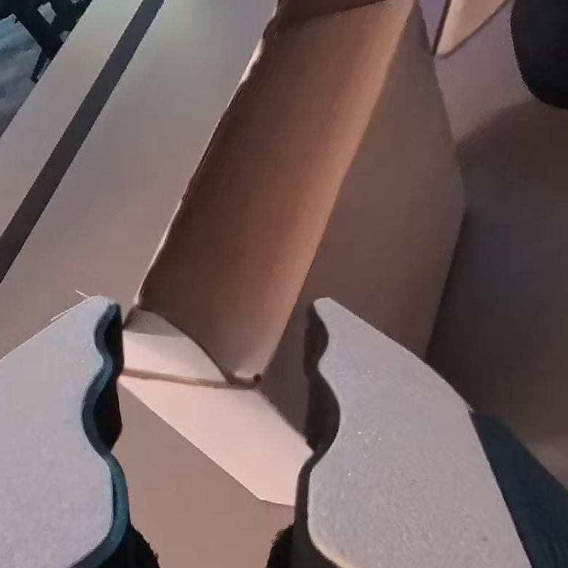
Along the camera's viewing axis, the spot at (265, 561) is 216 mm out.
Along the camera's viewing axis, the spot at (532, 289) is 244 mm out.
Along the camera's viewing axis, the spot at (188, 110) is 485 mm out.
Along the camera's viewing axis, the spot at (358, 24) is 208 mm out.
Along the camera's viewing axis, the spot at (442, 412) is 94 mm out.
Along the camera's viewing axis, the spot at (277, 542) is 216 mm out.
